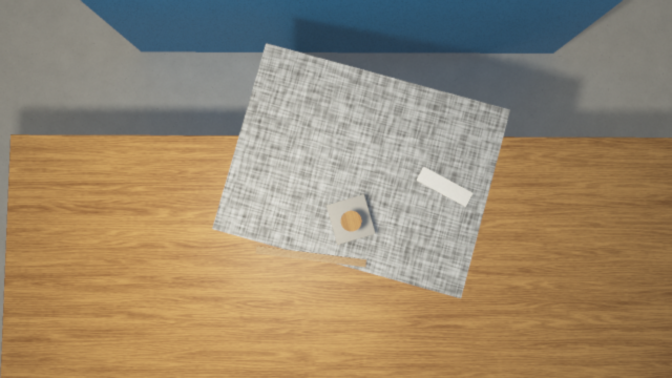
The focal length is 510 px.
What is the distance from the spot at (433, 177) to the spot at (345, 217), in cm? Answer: 19
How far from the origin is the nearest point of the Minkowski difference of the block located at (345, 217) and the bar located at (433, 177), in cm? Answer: 10
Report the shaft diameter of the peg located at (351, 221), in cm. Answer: 3
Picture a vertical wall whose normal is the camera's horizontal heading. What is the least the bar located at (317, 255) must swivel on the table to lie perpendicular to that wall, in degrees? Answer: 79
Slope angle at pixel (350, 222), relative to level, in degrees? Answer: 0
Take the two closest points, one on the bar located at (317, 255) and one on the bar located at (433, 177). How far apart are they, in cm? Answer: 17
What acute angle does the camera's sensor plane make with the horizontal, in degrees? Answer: 3
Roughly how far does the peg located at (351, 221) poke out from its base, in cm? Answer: 4
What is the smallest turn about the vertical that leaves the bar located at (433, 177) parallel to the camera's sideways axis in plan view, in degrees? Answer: 29
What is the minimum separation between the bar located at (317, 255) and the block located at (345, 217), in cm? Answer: 2
